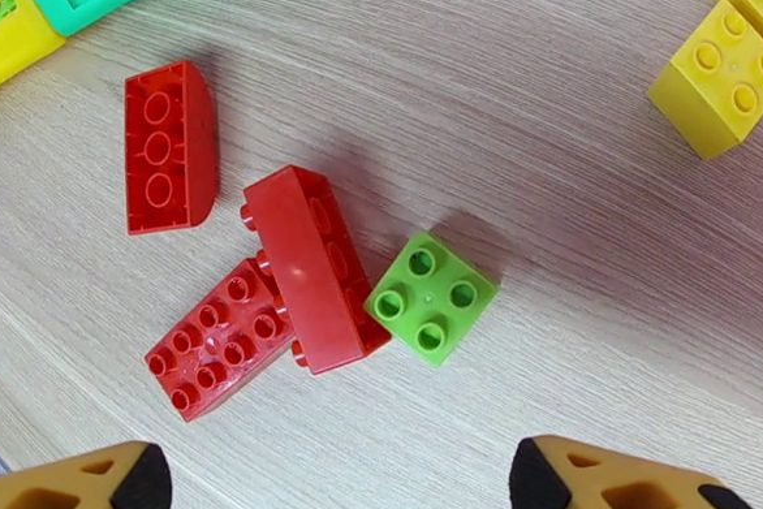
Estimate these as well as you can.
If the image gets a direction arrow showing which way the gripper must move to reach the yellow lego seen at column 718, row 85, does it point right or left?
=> Right
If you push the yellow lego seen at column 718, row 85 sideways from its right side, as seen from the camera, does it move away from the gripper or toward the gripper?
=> Toward the gripper
